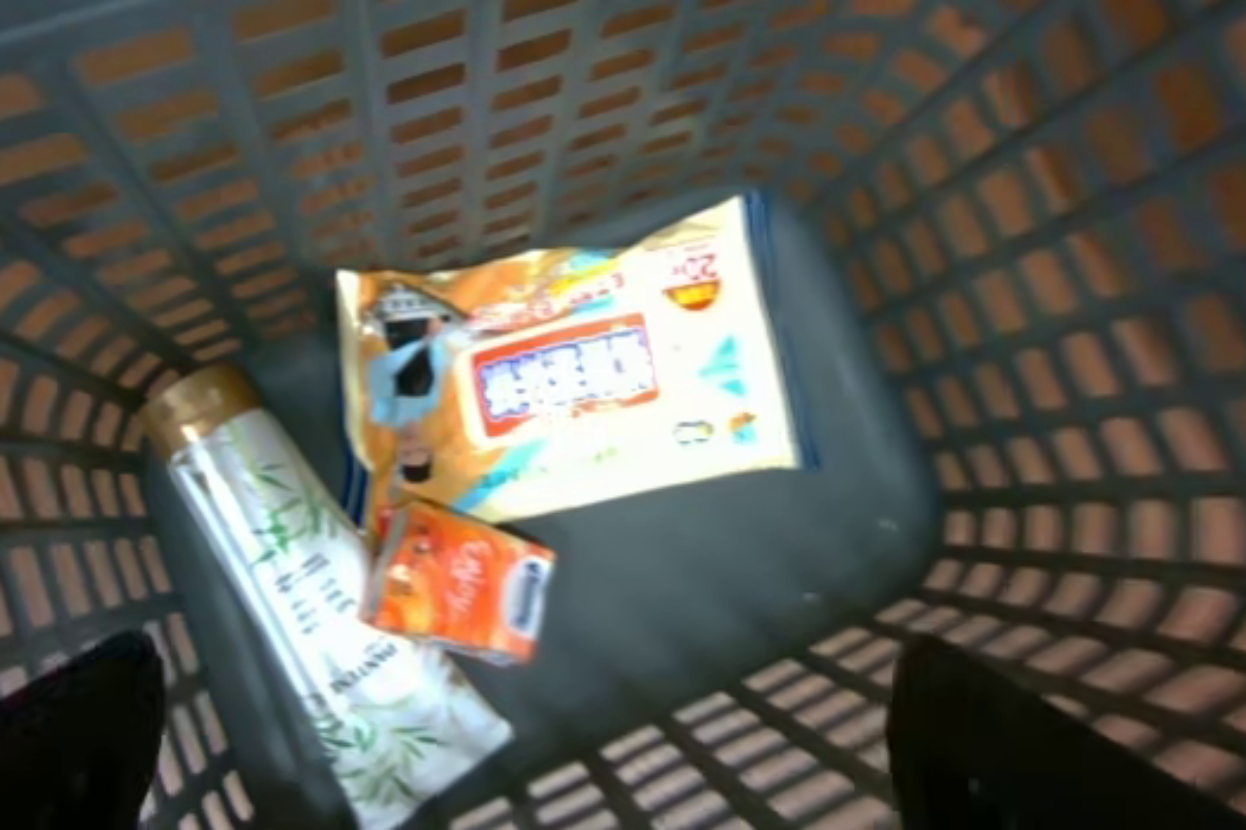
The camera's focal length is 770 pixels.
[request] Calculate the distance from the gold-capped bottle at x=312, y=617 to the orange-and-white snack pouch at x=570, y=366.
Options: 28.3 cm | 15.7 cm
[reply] 15.7 cm
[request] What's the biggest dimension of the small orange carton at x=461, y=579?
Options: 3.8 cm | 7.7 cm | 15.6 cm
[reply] 7.7 cm
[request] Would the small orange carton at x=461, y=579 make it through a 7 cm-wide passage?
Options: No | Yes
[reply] Yes
